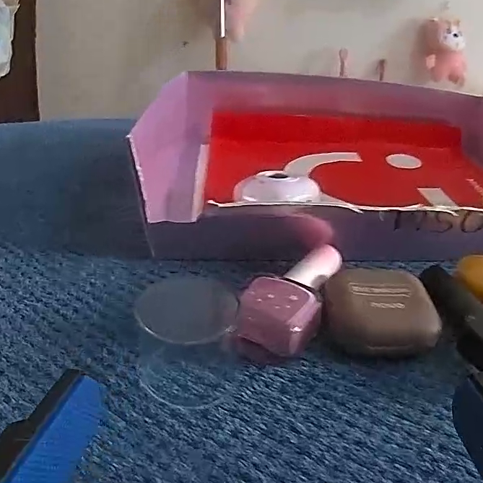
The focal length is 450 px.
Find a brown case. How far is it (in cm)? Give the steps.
Position in the image: (383, 322)
Edges: (321, 309), (440, 317)
Apparent size = √((440 − 321)² + (317 − 309)²) = 119 px
Real size ≈ 5.1 cm
Distance = focal length × real size / apparent size = 450 × 5.1 / 119 = 19.3 cm
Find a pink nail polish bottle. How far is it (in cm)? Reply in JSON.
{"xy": [286, 311], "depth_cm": 17.6}
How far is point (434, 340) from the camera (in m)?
0.176
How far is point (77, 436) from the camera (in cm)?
9.4
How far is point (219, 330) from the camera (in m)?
0.144
